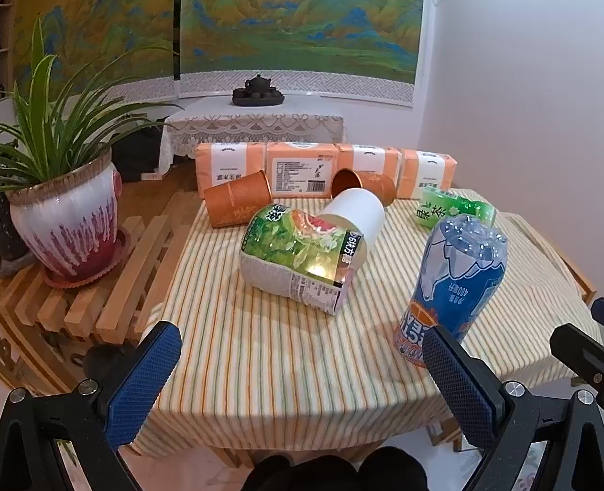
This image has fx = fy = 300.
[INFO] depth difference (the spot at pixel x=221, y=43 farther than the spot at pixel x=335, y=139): 1.0 feet
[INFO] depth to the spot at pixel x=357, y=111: 5.6 feet
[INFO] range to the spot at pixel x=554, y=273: 1.1 feet
